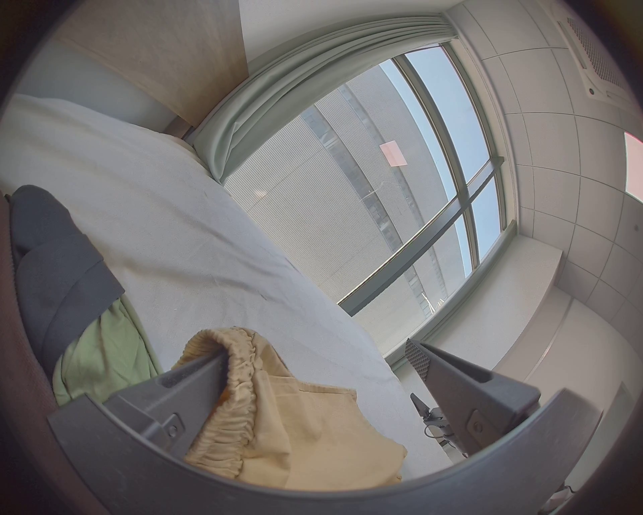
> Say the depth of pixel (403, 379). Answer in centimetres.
157.6
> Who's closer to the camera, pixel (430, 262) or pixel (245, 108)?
pixel (245, 108)
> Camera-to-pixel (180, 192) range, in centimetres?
34.9
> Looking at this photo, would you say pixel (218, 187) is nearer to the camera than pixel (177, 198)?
Nope
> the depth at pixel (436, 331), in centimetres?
166.3
